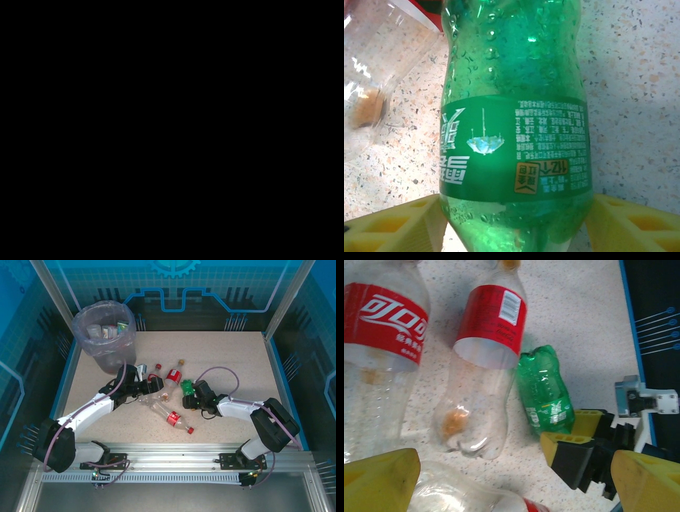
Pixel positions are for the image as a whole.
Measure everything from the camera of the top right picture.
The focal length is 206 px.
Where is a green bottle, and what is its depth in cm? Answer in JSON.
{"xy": [512, 121], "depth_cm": 7.0}
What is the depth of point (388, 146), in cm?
14.7
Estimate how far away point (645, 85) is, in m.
0.105
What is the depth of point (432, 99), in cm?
14.1
